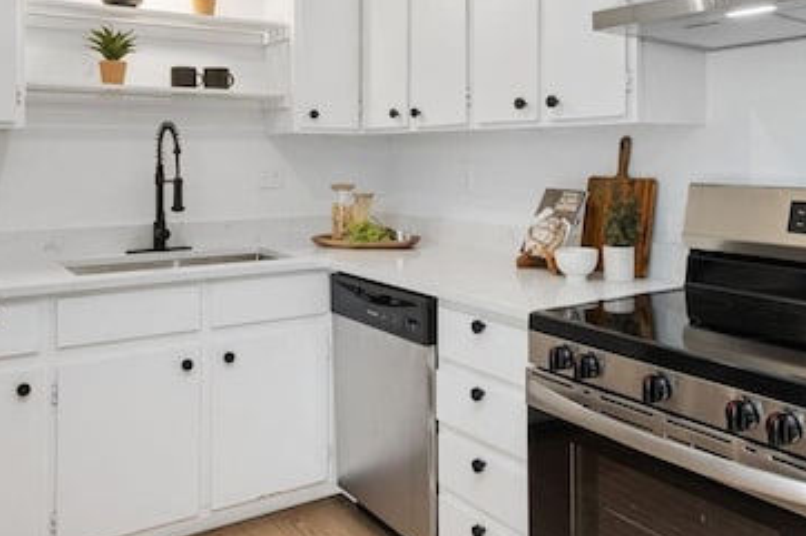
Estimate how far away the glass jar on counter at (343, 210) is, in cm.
335.0
